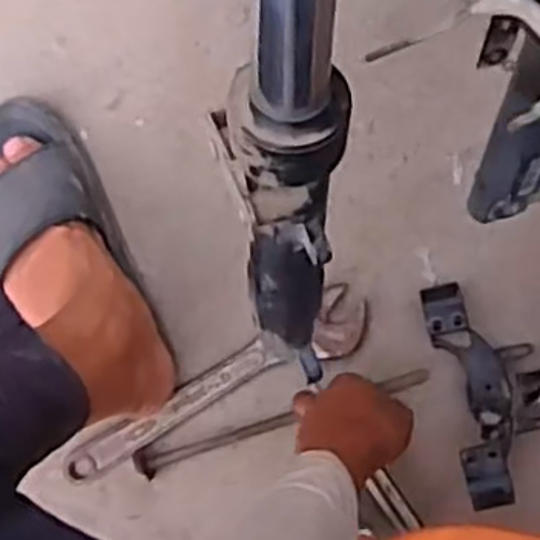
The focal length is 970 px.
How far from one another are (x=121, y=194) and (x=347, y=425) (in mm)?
326

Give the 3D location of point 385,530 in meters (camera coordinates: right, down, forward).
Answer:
(0.093, 0.209, 0.770)

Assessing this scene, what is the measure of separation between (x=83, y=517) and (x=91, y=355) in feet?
0.66

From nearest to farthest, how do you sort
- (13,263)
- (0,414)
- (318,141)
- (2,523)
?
(318,141) < (2,523) < (0,414) < (13,263)

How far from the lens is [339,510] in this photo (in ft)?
1.76

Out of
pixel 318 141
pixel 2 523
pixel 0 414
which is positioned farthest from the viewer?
pixel 0 414

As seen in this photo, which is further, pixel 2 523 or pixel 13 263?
pixel 13 263

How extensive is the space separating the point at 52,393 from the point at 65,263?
169 millimetres

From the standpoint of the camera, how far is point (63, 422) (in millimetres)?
615

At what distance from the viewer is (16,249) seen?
30.89 inches

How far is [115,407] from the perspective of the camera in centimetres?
71.6

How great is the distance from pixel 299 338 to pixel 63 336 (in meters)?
0.26

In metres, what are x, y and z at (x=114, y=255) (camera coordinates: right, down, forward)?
(-0.126, -0.012, 0.796)

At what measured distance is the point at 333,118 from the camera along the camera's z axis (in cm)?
34.1

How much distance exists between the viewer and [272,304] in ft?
1.50

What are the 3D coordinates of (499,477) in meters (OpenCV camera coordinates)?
(0.169, 0.153, 0.705)

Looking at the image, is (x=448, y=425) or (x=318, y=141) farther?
(x=448, y=425)

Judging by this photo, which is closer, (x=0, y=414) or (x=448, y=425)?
(x=0, y=414)

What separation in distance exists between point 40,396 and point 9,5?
41.1cm

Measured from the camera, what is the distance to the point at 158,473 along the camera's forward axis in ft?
2.67

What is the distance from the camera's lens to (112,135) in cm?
83.8

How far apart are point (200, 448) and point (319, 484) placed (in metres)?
0.29
